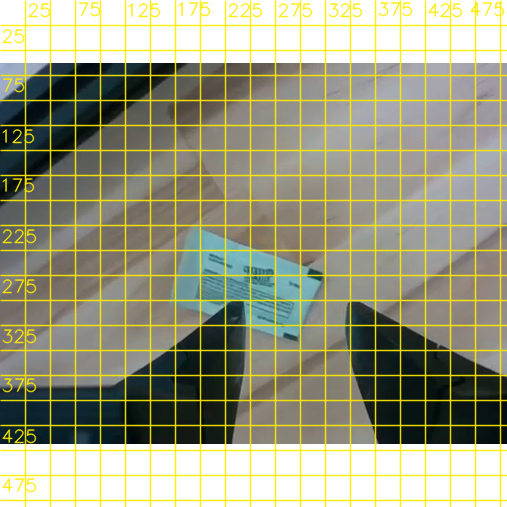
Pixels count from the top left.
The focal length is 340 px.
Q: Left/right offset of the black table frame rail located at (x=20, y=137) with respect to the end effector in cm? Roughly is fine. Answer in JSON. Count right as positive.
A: {"right_cm": -10}
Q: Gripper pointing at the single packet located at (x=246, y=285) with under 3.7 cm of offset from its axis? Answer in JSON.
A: {"result": true}
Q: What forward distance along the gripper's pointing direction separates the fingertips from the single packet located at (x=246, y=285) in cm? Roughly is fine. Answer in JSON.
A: {"result_cm": 4}
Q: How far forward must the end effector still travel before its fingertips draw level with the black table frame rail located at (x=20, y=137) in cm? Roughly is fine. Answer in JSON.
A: {"result_cm": 3}
